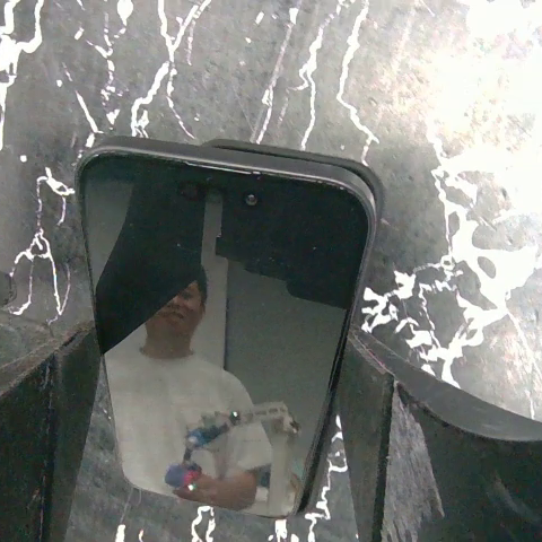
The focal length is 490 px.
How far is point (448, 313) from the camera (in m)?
0.179
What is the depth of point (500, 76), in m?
0.157
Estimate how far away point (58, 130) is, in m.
0.215
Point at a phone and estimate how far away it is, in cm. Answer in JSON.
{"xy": [230, 232], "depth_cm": 11.8}
